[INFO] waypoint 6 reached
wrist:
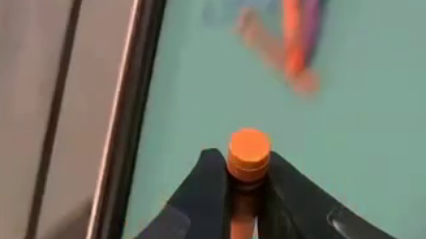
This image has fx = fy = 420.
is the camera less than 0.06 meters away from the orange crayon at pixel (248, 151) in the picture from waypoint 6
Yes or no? no
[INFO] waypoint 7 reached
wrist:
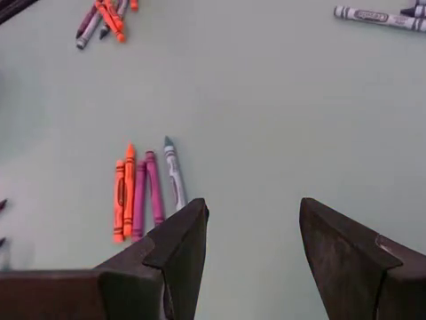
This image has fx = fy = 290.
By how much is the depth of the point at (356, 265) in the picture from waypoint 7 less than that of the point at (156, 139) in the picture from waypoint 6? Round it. 0.29 meters
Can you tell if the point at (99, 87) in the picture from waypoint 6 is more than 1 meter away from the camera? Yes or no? yes
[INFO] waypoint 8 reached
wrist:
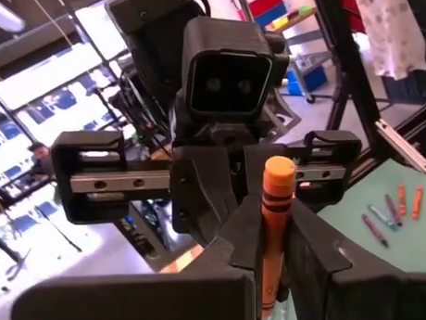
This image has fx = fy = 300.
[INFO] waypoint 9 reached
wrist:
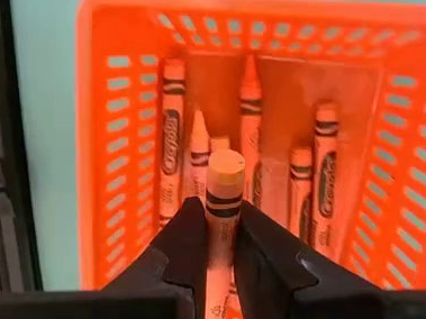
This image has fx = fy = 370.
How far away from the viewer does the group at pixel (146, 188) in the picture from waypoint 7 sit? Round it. 0.27 meters
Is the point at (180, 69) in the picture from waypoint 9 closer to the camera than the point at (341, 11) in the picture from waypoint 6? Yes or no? yes
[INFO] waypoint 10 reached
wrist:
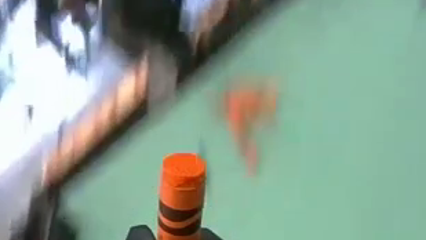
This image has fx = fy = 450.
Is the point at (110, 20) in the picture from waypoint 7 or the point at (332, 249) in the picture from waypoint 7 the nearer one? the point at (332, 249) in the picture from waypoint 7
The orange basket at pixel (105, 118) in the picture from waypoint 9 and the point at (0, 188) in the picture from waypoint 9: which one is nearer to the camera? the orange basket at pixel (105, 118) in the picture from waypoint 9
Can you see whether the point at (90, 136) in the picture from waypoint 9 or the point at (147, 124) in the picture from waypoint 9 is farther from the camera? the point at (147, 124) in the picture from waypoint 9
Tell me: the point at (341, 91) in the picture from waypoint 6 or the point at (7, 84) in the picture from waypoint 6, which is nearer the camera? the point at (341, 91) in the picture from waypoint 6
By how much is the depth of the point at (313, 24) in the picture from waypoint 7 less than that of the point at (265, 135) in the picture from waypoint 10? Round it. 0.18 meters
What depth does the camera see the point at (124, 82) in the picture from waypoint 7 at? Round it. 0.35 meters
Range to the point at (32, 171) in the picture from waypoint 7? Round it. 0.35 meters
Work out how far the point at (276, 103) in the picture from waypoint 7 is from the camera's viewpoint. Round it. 0.26 meters
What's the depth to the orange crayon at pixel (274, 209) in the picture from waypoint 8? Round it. 0.09 meters
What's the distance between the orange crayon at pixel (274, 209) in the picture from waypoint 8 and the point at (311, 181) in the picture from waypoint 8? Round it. 0.14 meters
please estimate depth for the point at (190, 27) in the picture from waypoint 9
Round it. 0.11 meters
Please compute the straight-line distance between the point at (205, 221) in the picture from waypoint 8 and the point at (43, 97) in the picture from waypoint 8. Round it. 3.57 meters
